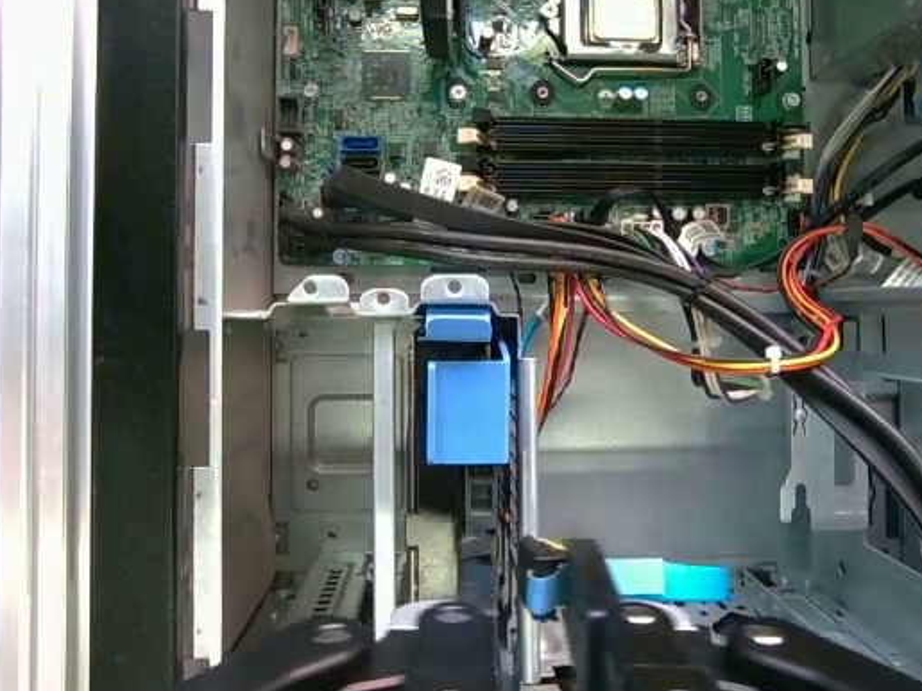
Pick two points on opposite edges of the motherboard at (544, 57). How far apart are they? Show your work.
Real span ≈ 24.4 cm
Opposite edges: (280, 57), (801, 57)
Span in the image = 801 - 280 = 521 px
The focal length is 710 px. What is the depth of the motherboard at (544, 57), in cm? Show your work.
Distance = focal length * real span / span in the image = 710 * 24.4 / 521 = 33.3 cm
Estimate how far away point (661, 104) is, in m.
0.330
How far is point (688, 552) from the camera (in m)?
0.341
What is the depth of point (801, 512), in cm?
29.1
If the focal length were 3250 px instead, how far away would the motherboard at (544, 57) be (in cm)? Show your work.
Distance = focal length * real span / span in the image = 3250 * 24.4 / 521 = 152.2 cm
